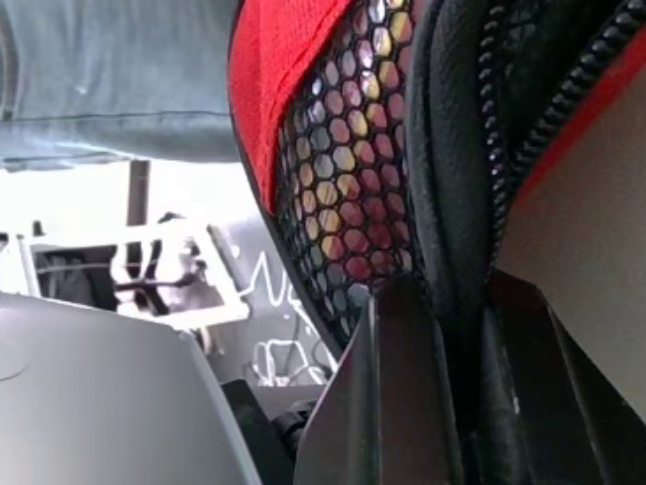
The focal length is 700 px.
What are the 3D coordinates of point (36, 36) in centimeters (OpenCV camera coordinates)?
(-23.1, -16.8, 57.7)

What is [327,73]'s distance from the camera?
0.094 meters

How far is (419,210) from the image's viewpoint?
8.0cm

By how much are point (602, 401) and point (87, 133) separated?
2.070ft

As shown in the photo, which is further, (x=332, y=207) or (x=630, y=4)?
(x=332, y=207)

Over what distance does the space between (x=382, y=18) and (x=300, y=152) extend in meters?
0.026

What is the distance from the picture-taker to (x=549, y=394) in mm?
65

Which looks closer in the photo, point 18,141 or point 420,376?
point 420,376

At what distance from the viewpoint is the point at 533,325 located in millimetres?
73

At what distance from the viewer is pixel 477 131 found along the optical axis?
0.245 ft

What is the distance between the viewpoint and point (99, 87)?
620 millimetres

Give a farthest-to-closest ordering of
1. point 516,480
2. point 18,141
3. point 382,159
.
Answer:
point 18,141
point 382,159
point 516,480

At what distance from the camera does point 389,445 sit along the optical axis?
0.203 ft

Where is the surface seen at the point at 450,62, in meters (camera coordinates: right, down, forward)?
(0.013, -0.019, 0.072)

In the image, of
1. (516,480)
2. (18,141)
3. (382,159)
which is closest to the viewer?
(516,480)

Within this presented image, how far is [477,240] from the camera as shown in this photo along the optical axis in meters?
0.078

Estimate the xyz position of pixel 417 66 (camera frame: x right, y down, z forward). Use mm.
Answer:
(10, -19, 74)

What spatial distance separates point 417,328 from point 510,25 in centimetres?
3.3

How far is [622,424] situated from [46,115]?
24.34 inches

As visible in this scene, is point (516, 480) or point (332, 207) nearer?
point (516, 480)

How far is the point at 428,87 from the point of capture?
7.4 centimetres
